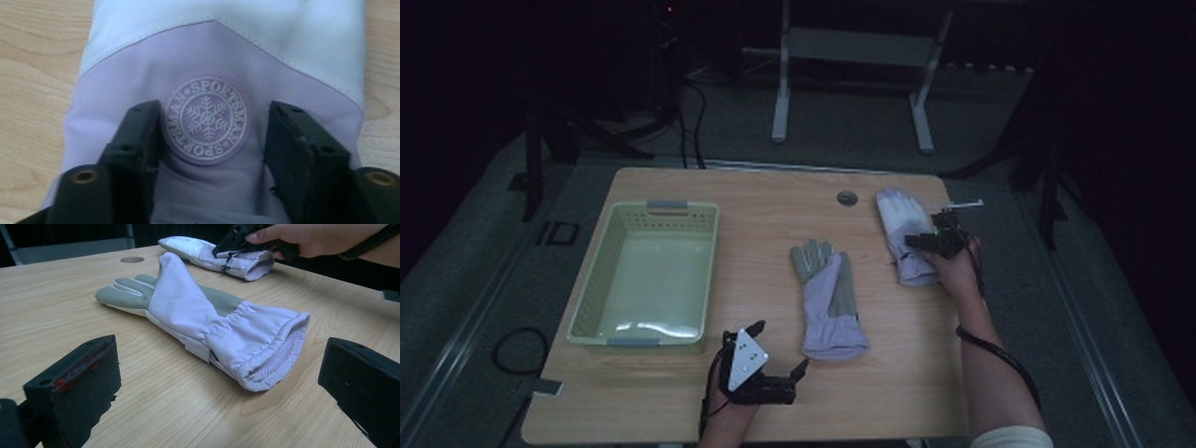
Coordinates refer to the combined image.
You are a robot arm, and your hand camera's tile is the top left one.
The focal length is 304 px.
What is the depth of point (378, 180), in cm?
6.7
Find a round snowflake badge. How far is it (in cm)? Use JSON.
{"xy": [207, 117], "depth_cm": 9.6}
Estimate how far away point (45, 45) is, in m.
0.16
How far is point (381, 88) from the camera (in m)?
0.12
